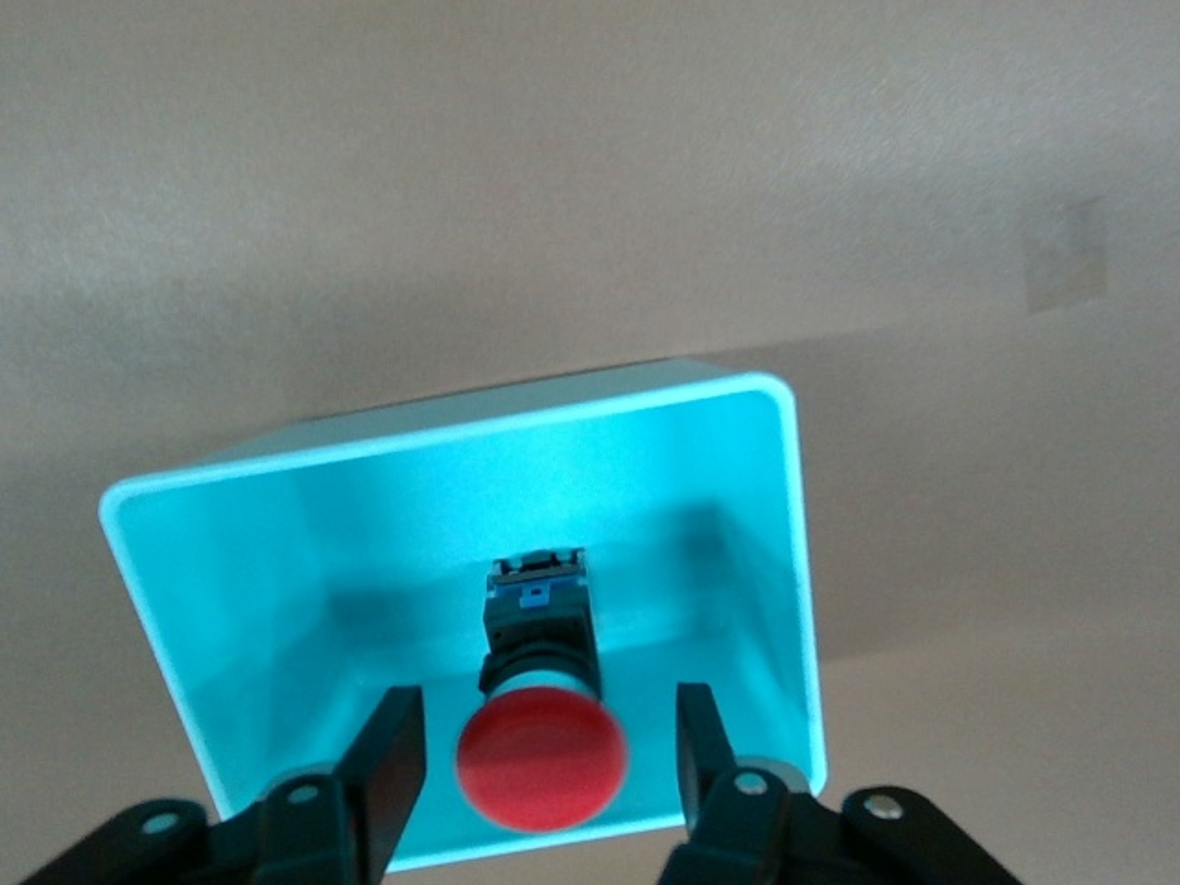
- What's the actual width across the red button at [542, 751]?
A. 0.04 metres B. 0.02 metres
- A. 0.04 metres
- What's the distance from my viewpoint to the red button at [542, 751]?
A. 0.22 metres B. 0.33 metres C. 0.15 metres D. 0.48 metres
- C. 0.15 metres
